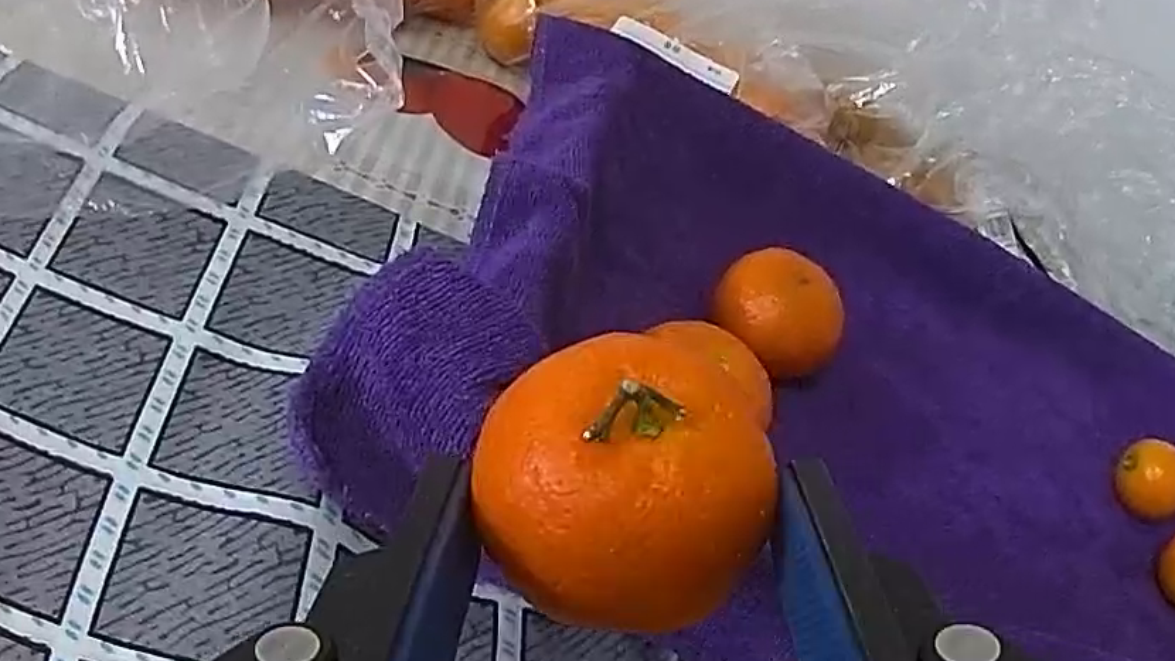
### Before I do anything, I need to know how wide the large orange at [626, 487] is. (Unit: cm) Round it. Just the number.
4

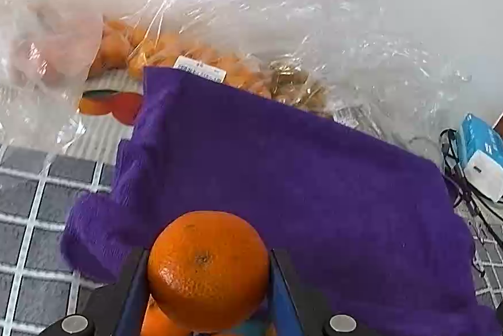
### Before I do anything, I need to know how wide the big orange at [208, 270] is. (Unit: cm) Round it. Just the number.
4

